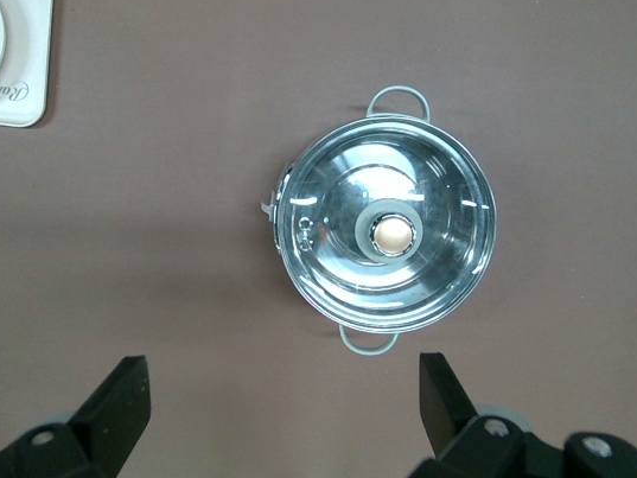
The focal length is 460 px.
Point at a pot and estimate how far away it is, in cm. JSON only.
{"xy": [383, 220], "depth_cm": 44.8}
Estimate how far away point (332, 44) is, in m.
0.617
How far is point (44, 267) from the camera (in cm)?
64.6
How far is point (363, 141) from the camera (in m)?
0.555
